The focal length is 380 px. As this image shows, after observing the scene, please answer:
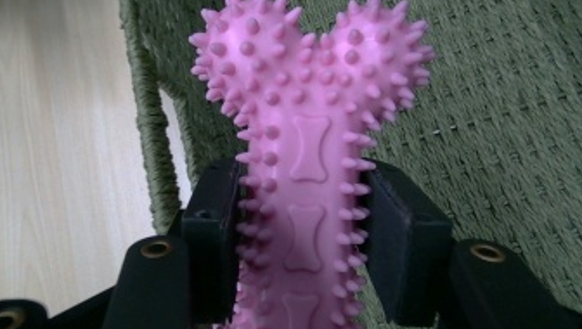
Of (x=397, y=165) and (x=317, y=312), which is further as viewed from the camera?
(x=397, y=165)

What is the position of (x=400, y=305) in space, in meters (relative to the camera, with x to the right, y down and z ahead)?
(0.021, 0.027, 0.074)

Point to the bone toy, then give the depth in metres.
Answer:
[309, 151], 0.074 metres

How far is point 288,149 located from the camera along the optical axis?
0.245ft

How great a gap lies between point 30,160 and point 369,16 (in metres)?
0.32

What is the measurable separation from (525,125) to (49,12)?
0.39 m

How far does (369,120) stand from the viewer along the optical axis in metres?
0.08

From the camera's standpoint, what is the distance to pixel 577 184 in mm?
224

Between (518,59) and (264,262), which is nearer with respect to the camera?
(264,262)

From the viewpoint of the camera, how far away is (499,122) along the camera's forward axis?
9.35 inches

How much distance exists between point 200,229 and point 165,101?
238 millimetres

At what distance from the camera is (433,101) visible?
0.811 ft

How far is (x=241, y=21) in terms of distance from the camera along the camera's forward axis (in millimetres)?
76

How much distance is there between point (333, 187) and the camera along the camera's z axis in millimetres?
75

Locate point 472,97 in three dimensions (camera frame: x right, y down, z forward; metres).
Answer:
(0.112, -0.042, 0.244)

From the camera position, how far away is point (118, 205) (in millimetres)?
269

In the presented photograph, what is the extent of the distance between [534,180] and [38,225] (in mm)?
340

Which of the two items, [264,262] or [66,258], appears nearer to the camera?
[264,262]
